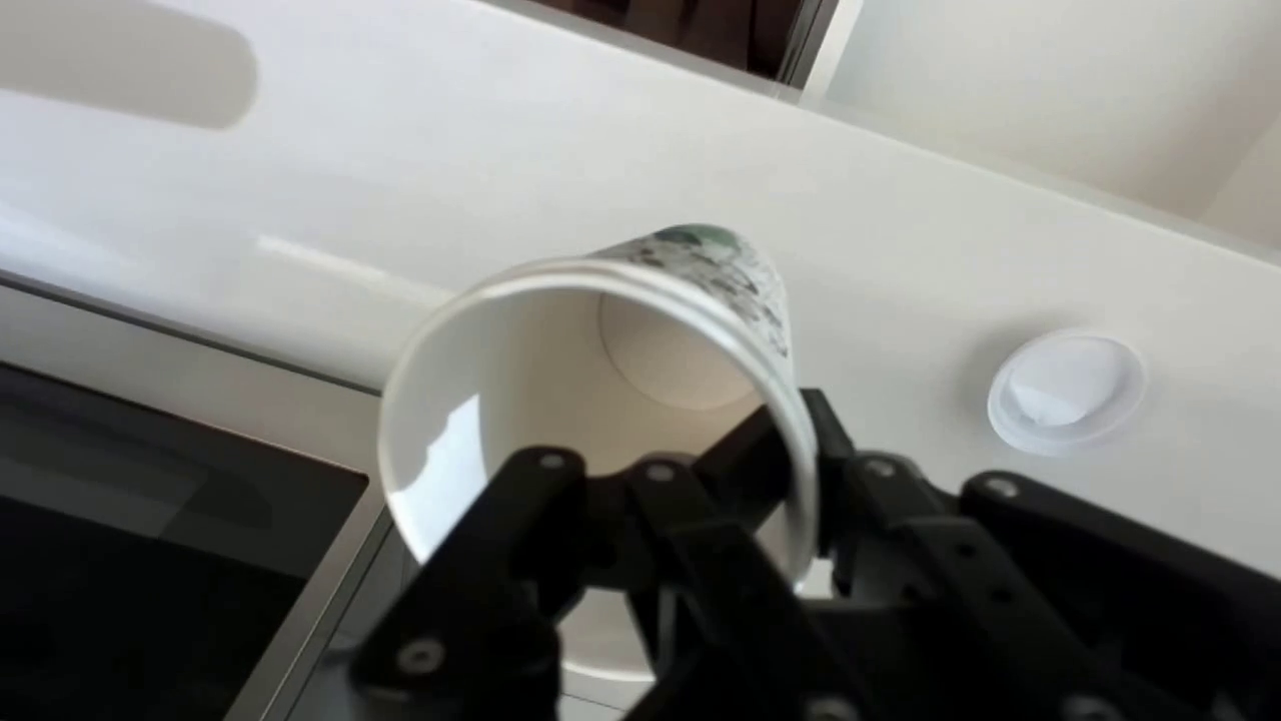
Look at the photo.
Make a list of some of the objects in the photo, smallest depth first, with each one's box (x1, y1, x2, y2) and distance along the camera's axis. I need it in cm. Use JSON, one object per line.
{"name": "black glass oven", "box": [0, 365, 368, 721], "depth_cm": 39.2}
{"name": "white plastic lid", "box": [988, 329, 1147, 456], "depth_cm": 45.4}

